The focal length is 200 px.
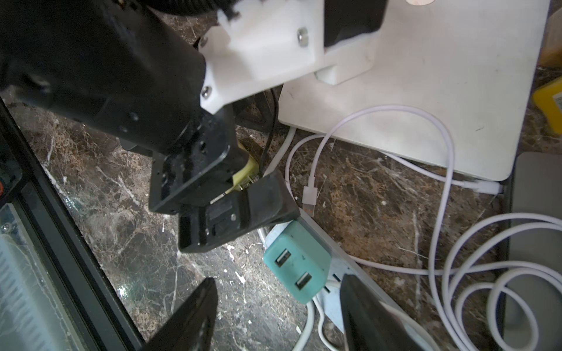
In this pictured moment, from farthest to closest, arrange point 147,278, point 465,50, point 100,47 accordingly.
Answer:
point 147,278 → point 465,50 → point 100,47

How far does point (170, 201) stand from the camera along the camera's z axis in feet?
0.326

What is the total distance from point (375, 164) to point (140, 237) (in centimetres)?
27.5

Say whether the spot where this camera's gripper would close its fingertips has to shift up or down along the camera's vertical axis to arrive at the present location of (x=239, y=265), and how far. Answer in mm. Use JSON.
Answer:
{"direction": "down", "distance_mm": 39}

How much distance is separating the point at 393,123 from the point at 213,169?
172mm

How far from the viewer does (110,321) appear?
229 millimetres

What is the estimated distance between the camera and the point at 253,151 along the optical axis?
0.221 meters

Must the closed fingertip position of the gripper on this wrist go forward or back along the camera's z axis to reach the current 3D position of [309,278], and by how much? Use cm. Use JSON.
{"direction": "forward", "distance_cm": 3.1}

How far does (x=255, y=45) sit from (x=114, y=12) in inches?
2.04

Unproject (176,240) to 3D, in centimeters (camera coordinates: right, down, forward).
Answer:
(-11.8, 7.0, 22.5)

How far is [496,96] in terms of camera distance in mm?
173

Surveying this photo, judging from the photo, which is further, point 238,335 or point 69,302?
point 69,302

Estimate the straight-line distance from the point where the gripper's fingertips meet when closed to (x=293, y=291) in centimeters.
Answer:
3.9

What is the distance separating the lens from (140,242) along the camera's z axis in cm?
23.3

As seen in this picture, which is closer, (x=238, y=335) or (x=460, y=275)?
(x=460, y=275)

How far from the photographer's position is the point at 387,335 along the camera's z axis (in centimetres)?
6.0

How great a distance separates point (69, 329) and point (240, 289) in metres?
0.216

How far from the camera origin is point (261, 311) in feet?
0.658

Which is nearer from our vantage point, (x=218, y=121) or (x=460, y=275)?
(x=218, y=121)

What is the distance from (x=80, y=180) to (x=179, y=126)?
0.891ft

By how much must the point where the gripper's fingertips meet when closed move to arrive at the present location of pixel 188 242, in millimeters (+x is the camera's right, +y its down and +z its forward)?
(-52, -15, 16)

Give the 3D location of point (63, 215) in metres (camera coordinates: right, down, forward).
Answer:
(-0.282, 0.049, 0.256)

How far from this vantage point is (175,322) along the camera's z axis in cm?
6.6

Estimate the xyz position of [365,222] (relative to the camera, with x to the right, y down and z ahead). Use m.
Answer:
(0.084, 0.043, 0.193)

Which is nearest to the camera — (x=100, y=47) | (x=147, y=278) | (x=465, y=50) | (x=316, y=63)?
(x=100, y=47)

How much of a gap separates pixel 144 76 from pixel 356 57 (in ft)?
0.309

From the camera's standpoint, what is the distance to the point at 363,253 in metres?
0.190
